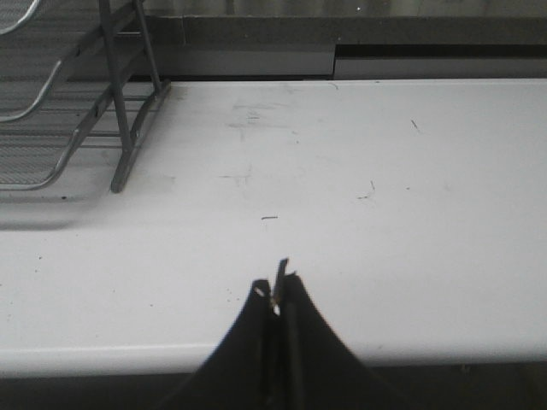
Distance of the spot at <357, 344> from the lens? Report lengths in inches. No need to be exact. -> Approx. 11 in
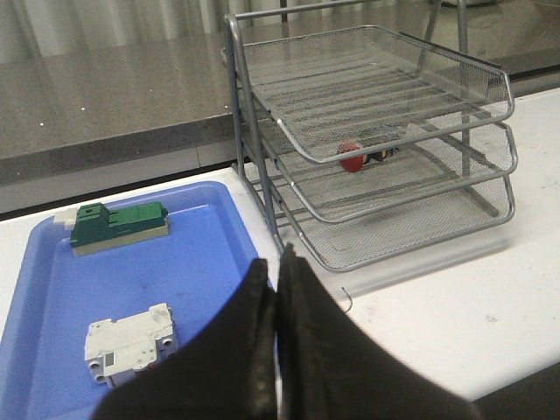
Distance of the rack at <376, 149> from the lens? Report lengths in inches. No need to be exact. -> Approx. 17 in
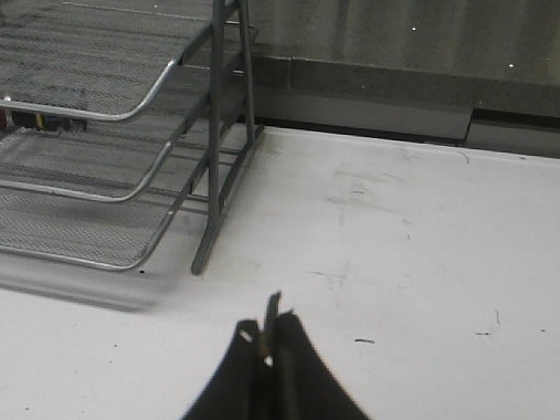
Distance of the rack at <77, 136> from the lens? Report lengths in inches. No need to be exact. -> Approx. 25 in
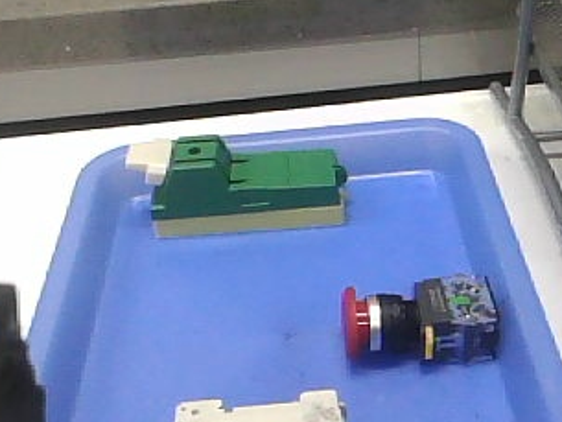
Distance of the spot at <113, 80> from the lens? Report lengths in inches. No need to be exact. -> Approx. 26 in
